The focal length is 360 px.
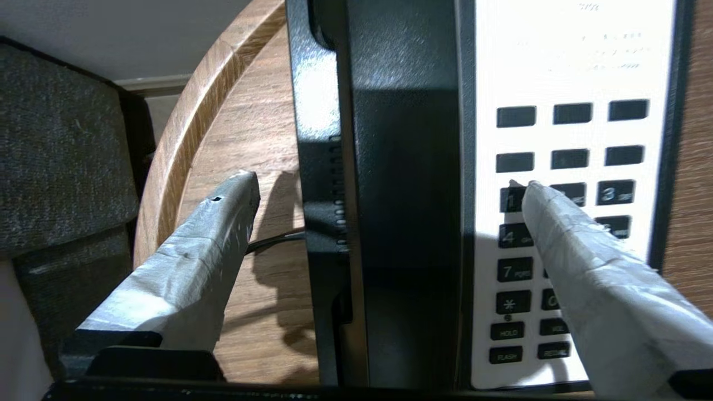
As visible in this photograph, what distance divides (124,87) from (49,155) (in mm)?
257

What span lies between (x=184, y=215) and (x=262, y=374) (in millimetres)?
96

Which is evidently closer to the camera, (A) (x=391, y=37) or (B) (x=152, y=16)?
(A) (x=391, y=37)

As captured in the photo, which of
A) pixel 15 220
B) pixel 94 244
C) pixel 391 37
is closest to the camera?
pixel 391 37

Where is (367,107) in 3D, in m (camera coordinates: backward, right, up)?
(-0.115, 0.002, 0.031)

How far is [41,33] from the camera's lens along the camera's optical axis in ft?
1.480

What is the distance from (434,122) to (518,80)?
4.3 centimetres

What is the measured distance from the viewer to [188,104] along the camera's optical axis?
0.175 meters

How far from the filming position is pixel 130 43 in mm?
516

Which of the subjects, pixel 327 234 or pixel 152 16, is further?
pixel 152 16

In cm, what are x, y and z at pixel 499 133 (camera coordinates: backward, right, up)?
(-13.6, 5.2, 2.7)

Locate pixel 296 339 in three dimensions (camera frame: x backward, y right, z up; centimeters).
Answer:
(-19.2, -3.4, -7.2)

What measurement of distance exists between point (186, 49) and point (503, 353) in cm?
61.4

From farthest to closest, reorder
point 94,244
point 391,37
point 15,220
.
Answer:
1. point 94,244
2. point 15,220
3. point 391,37

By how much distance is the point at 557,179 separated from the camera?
0.140 metres

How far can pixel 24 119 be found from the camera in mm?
437

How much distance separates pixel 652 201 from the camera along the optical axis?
143 millimetres

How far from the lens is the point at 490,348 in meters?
0.157

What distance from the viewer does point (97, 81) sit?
0.580 metres

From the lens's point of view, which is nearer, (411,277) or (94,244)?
(411,277)

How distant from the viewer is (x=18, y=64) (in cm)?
44.2

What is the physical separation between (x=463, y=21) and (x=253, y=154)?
113mm
